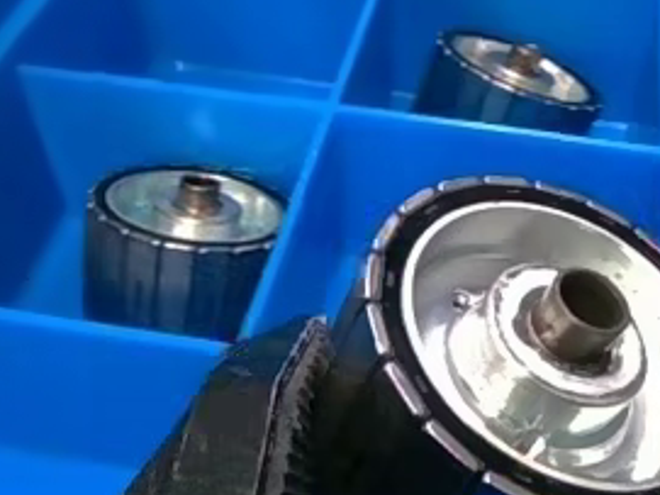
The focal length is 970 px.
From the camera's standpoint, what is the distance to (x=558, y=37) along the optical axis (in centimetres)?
18.0

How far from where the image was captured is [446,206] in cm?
9.4

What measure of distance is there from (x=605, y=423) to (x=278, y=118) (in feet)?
0.293

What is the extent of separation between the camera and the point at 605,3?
6.85 inches

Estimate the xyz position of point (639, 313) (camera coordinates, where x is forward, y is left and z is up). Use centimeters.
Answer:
(9.0, -3.0, -0.6)

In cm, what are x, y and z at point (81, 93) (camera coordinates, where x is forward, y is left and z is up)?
(15.8, 4.0, 2.5)

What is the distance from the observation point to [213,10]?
0.192m

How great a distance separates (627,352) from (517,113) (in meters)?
0.089

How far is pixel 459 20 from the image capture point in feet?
0.600

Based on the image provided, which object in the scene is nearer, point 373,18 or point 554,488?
point 554,488

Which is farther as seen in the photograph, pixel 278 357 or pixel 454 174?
pixel 454 174

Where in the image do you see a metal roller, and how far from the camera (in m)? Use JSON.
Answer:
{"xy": [551, 384], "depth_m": 0.078}

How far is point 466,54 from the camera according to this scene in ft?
0.563

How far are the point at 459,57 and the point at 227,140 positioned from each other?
0.045m

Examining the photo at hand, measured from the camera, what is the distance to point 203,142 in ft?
0.525

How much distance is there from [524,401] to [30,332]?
7.0 centimetres

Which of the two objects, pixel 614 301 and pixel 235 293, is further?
pixel 235 293

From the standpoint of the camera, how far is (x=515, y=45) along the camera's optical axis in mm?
176
